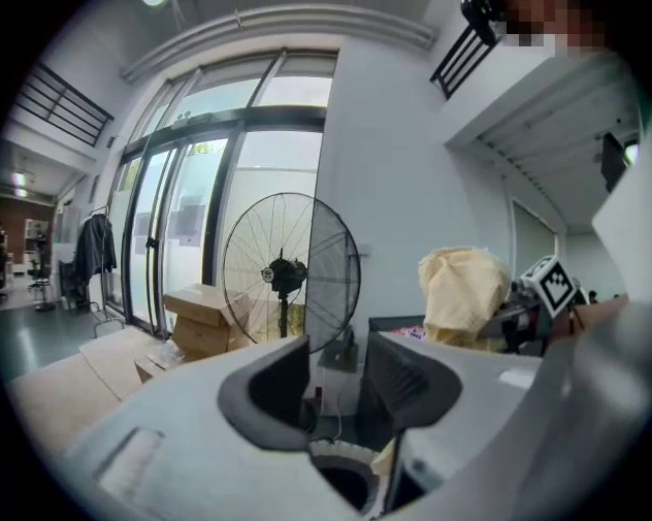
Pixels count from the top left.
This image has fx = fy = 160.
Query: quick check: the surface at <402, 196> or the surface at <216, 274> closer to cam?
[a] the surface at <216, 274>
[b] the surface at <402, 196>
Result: b
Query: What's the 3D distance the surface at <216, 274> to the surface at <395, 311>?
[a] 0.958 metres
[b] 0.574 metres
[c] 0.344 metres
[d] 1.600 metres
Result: d
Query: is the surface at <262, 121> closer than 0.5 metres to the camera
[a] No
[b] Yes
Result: a
